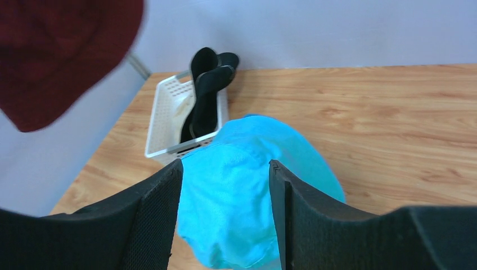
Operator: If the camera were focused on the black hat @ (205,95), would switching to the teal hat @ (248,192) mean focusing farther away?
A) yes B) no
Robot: B)
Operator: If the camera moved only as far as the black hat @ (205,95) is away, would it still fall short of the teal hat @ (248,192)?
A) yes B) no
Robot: B)
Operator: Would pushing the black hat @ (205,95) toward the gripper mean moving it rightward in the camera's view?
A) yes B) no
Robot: A)
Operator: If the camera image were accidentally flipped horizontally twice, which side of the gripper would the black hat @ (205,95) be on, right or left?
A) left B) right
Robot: A)
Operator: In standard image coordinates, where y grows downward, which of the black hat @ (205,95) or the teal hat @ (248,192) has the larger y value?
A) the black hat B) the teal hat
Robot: B)
